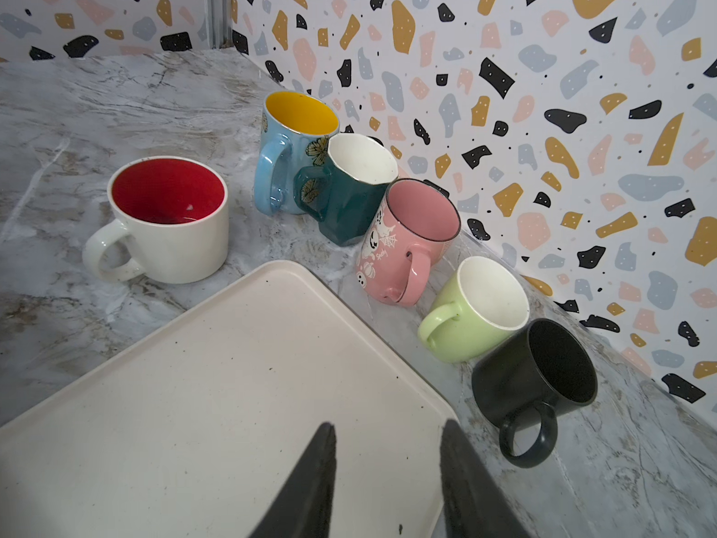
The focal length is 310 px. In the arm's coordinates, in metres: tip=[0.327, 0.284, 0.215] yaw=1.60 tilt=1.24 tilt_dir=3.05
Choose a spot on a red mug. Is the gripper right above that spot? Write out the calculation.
Red mug: at (421, 211)
Where the gripper would land: (297, 515)
Gap right in the image ≈ 0.080 m
Gap up in the image ≈ 0.254 m
Image right, in the arm's axes = (cos(yaw), sin(yaw)) = (cos(1.60), sin(1.60)) = (-0.029, 1.000)
Image up, in the arm's axes = (-sin(yaw), cos(yaw)) = (-1.000, -0.029)
Move = gap right × image right + gap up × image up = 0.080 × (-0.029, 1.000) + 0.254 × (-1.000, -0.029) = (-0.256, 0.073) m
Target = tip + move = (0.327, 0.284) + (-0.256, 0.073) = (0.071, 0.357) m
Length of the move = √((-0.256)² + 0.073²) = 0.266 m
Lined up (within 0.02 m)? 0.266 ≥ 0.02, so no
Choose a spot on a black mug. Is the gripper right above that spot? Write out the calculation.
Black mug: at (537, 377)
Where the gripper would land: (297, 515)
Gap right in the image ≈ 0.184 m
Gap up in the image ≈ 0.089 m
Image right, in the arm's axes = (cos(yaw), sin(yaw)) = (cos(1.60), sin(1.60)) = (-0.029, 1.000)
Image up, in the arm's axes = (-sin(yaw), cos(yaw)) = (-1.000, -0.029)
Move = gap right × image right + gap up × image up = 0.184 × (-0.029, 1.000) + 0.089 × (-1.000, -0.029) = (-0.094, 0.181) m
Target = tip + move = (0.327, 0.284) + (-0.094, 0.181) = (0.233, 0.465) m
Length of the move = √((-0.094)² + 0.181²) = 0.204 m
Lined up (within 0.02 m)? 0.204 ≥ 0.02, so no
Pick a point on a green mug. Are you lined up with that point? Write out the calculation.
Green mug: at (485, 322)
Where the gripper would land: (297, 515)
Gap right in the image ≈ 0.132 m
Gap up in the image ≈ 0.125 m
Image right, in the arm's axes = (cos(yaw), sin(yaw)) = (cos(1.60), sin(1.60)) = (-0.029, 1.000)
Image up, in the arm's axes = (-sin(yaw), cos(yaw)) = (-1.000, -0.029)
Move = gap right × image right + gap up × image up = 0.132 × (-0.029, 1.000) + 0.125 × (-1.000, -0.029) = (-0.129, 0.128) m
Target = tip + move = (0.327, 0.284) + (-0.129, 0.128) = (0.198, 0.412) m
Length of the move = √((-0.129)² + 0.128²) = 0.182 m
Lined up (within 0.02 m)? 0.182 ≥ 0.02, so no
